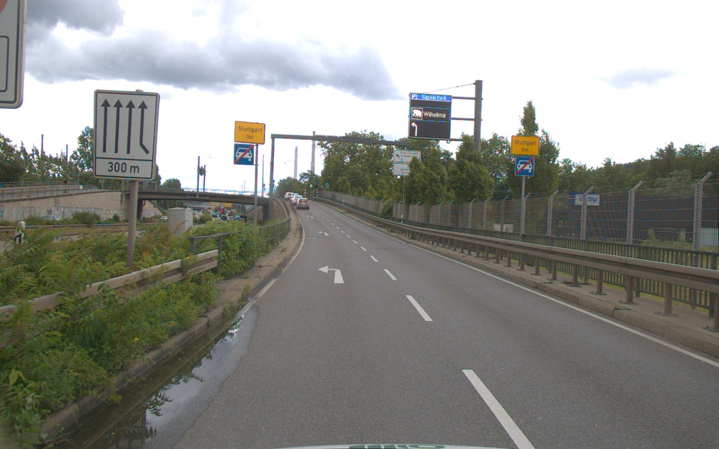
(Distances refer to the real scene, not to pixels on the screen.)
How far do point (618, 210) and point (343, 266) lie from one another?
861 cm

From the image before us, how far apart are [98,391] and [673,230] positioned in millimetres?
10460

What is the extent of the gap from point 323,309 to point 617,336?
4.70 m

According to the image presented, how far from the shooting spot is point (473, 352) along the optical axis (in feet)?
23.9

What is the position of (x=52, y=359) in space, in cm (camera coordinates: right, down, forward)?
(-247, 104, 477)

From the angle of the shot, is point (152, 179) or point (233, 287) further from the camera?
point (233, 287)

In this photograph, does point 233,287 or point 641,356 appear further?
point 233,287

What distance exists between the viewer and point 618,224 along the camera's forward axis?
1378cm

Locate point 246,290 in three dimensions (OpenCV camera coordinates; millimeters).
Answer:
(-2312, 1299, 11733)

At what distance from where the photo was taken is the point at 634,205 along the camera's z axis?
517 inches

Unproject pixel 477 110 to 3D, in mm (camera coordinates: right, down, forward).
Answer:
(6343, -5948, 34290)

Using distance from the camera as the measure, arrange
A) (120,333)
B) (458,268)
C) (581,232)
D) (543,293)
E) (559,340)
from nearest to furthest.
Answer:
1. (120,333)
2. (559,340)
3. (543,293)
4. (581,232)
5. (458,268)

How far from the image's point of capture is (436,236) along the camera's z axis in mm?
34542

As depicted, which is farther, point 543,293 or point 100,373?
point 543,293

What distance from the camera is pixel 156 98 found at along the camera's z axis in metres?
11.4

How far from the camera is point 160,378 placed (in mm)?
6551

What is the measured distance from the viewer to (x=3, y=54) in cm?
482

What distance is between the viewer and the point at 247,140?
58.5 feet

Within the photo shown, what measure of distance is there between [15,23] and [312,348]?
4460 millimetres

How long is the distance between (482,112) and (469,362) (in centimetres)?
2890

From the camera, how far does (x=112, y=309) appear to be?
17.9 feet

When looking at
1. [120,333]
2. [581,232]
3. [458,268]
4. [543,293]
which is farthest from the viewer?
[458,268]

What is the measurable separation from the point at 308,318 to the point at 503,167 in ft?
47.5
